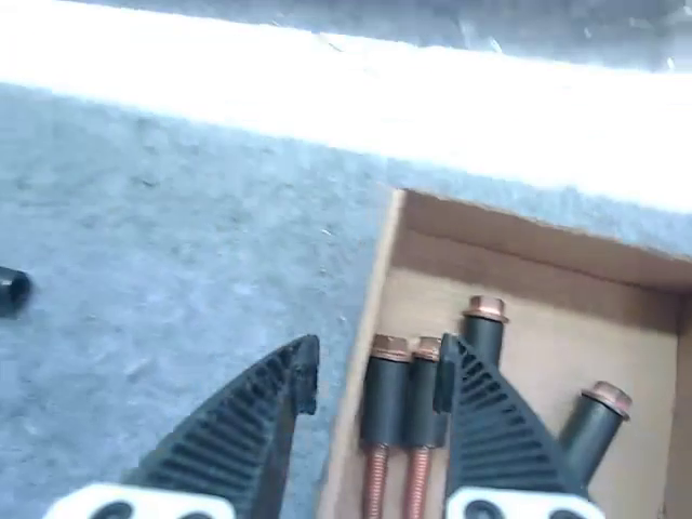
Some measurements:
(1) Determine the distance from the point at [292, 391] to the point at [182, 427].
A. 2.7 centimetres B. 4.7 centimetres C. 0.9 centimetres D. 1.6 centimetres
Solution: A
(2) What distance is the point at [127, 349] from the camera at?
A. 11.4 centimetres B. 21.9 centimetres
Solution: B
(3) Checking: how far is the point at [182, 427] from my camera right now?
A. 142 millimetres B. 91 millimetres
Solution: B
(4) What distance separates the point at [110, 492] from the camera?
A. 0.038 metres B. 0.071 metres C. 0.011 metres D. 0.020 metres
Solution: B
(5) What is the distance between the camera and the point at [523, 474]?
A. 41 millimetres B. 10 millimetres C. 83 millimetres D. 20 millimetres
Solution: C
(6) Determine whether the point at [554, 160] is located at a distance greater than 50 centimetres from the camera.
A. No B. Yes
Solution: A
